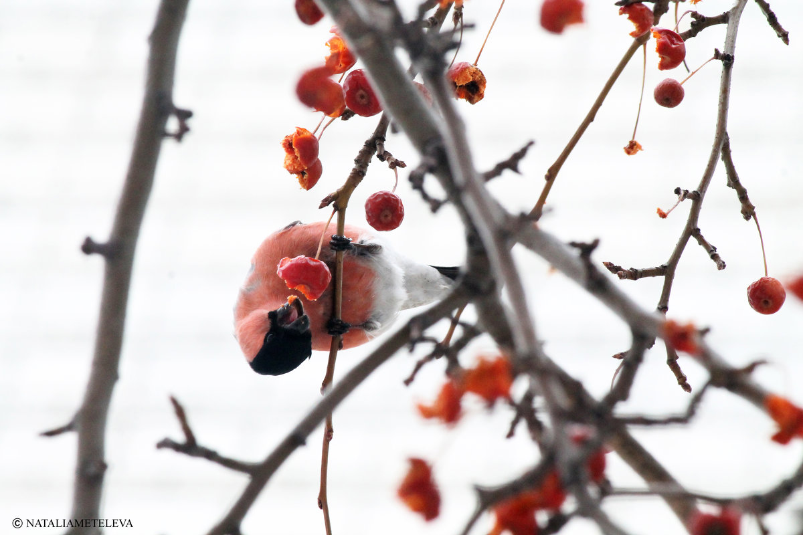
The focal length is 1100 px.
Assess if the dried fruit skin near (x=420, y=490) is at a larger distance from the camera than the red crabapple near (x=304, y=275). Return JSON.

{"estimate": false}

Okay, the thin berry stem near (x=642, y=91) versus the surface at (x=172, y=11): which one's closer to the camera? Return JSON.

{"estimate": "surface at (x=172, y=11)"}

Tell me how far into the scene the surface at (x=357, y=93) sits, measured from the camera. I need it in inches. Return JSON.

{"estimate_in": 19.0}

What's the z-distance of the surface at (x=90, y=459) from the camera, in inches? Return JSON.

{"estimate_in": 14.8}

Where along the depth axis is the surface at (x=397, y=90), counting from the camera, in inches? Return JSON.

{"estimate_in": 14.0}

